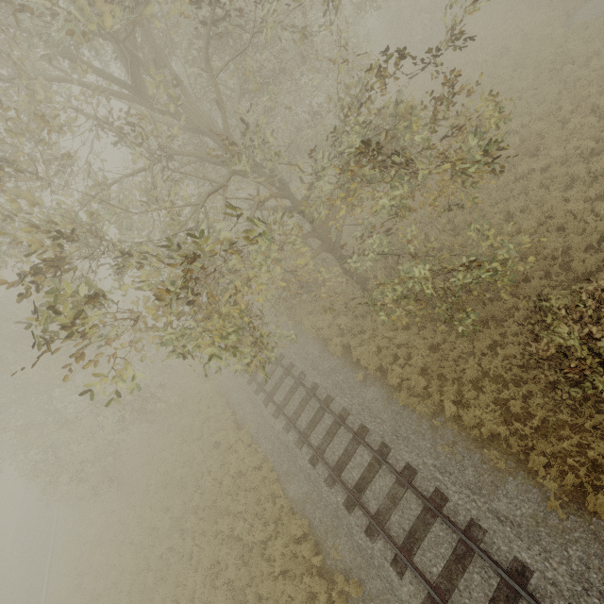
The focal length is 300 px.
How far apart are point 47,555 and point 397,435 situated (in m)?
27.9

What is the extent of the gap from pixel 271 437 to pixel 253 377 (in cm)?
362

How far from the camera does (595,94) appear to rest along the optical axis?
12367 millimetres

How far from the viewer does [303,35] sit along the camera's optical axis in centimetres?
691

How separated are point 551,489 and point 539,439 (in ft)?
4.16

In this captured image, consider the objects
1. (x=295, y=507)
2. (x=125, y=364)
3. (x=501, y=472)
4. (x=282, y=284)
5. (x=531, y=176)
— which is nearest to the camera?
(x=125, y=364)

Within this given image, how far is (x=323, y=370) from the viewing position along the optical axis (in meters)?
14.0

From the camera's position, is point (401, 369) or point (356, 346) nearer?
point (401, 369)

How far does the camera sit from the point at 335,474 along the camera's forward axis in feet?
35.5

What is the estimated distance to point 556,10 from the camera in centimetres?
1673

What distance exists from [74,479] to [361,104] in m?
21.5

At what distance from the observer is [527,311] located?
1002cm

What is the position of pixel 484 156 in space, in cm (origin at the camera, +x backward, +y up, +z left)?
(-754, 364, -456)

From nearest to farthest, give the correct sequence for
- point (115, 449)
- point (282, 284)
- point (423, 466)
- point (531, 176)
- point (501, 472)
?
point (282, 284) < point (501, 472) < point (423, 466) < point (531, 176) < point (115, 449)

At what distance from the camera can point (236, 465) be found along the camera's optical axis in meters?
14.8

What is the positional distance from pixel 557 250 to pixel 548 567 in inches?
359

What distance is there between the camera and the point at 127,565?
51.0ft

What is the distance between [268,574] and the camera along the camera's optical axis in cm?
1113

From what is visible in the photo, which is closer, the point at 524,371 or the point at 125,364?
the point at 125,364

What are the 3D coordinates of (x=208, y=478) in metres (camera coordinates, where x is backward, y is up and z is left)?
(-15.12, -8.86, 4.70)

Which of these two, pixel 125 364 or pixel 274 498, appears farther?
pixel 274 498

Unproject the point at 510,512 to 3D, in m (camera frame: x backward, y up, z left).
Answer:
(-7.66, -5.35, -5.28)
